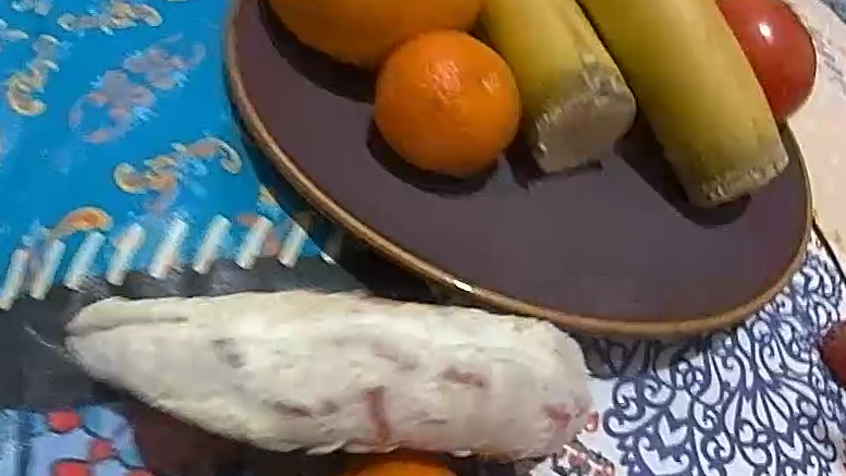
### Where should a highlight box go to cover the plate at <599, 249>, left or right?
right

### Suppose another picture is butted against this photo's left edge. Is the tomato at <775, 43> nearer that shared border than the opposite edge?
no

### Which direction, left or right in the image, do you nudge the small orange at <442, 97> to move it nearer the tomato at <775, 43>?
right

